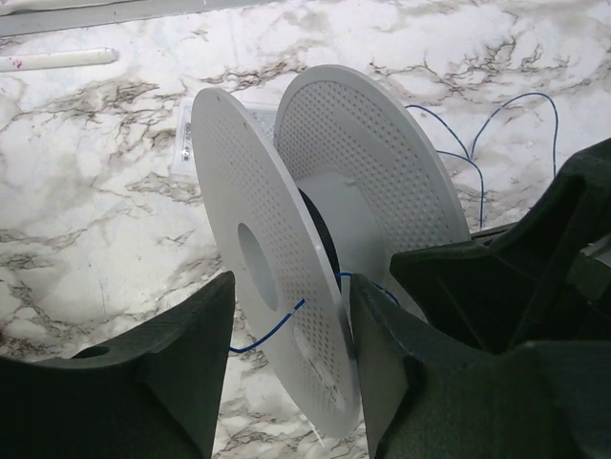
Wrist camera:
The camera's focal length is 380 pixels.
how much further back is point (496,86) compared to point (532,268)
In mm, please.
255
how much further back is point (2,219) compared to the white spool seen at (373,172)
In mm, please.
149
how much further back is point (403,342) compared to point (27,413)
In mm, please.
36
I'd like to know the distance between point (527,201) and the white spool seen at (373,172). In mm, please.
240
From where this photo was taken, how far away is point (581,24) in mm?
376
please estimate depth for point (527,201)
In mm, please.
350
